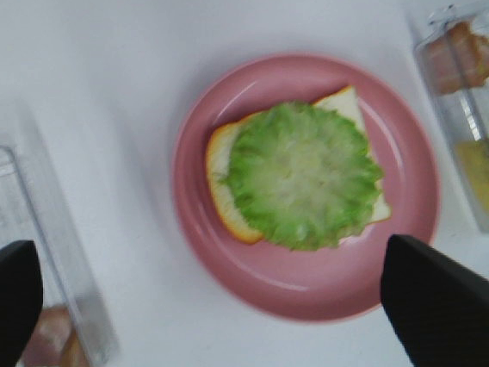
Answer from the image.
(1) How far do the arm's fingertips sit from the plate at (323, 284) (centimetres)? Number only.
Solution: 24.5
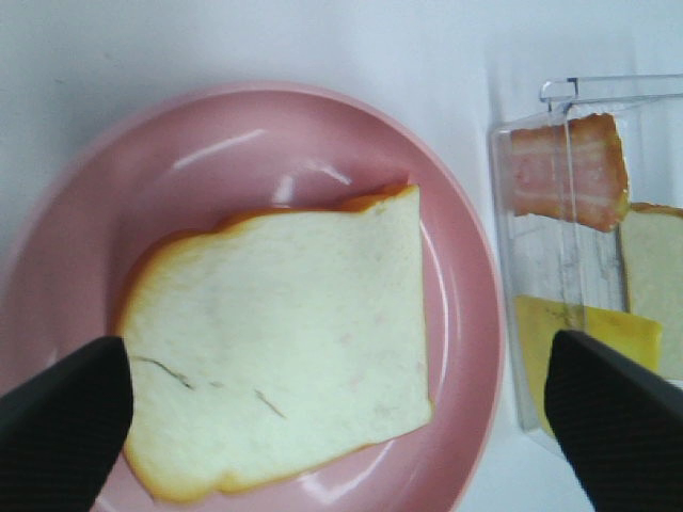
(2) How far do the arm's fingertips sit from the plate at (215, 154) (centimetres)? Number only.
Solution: 10.6
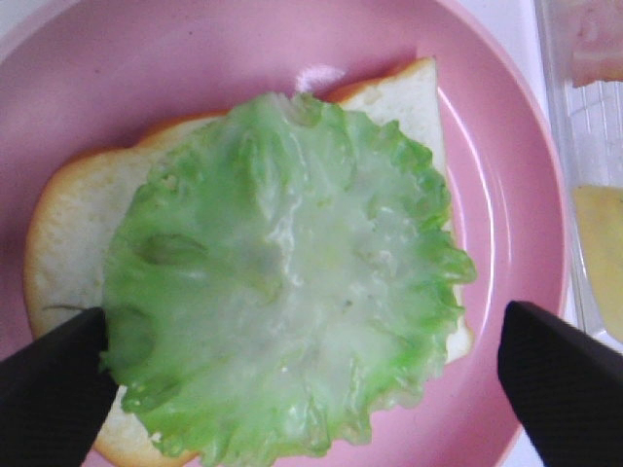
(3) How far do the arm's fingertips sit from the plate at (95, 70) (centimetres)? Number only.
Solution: 8.9
